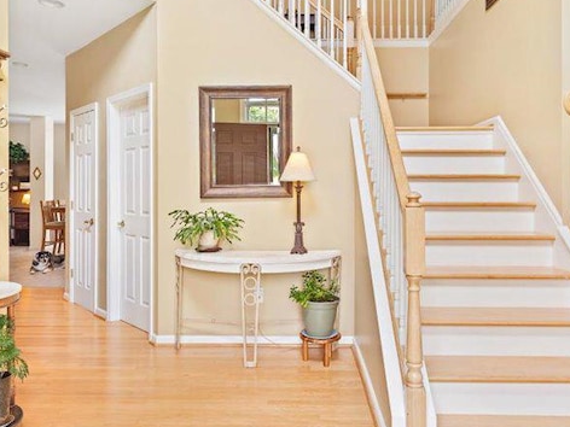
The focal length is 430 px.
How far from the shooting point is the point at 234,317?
3510 mm

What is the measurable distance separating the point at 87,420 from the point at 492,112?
136 inches

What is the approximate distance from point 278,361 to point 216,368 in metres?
0.44

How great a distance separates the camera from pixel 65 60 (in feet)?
15.5

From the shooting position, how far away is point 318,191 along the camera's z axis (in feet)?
11.4

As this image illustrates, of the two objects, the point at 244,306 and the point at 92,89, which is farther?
the point at 92,89

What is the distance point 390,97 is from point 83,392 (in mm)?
4229

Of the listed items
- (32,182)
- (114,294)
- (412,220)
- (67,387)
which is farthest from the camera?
(32,182)

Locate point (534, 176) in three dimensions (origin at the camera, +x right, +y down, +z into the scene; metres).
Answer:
(1.61, -0.24, 2.70)

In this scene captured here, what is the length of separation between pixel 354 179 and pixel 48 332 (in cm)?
295

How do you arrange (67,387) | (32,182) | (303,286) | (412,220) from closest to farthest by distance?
(412,220) < (67,387) < (303,286) < (32,182)

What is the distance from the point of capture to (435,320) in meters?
2.10

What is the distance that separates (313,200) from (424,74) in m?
2.65

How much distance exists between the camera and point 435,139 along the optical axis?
3310 millimetres

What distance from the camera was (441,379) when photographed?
1.88m

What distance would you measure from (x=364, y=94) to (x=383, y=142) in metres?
0.94

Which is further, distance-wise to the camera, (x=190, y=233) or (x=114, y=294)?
(x=114, y=294)

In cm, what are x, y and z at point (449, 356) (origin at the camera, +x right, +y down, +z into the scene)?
(80, 69, 211)

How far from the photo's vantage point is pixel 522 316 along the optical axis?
2143 mm

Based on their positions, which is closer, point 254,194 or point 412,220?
point 412,220

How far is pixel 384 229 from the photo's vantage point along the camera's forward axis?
230cm

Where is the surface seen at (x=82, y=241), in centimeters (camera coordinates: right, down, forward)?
(-213, 29, 457)

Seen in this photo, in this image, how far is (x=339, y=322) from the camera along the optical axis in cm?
351
